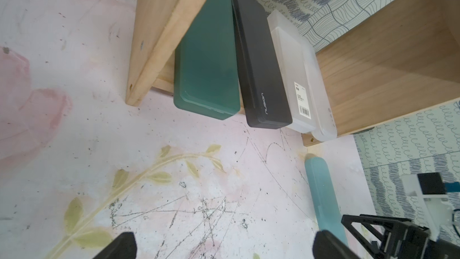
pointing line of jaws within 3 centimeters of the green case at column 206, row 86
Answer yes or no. no
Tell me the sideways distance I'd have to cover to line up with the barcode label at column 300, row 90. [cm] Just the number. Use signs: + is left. -12.6
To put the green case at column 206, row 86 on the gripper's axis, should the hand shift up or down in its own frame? up
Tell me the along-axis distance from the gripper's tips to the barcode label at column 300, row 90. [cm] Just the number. 24.9
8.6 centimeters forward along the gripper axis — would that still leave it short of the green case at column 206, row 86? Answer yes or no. yes
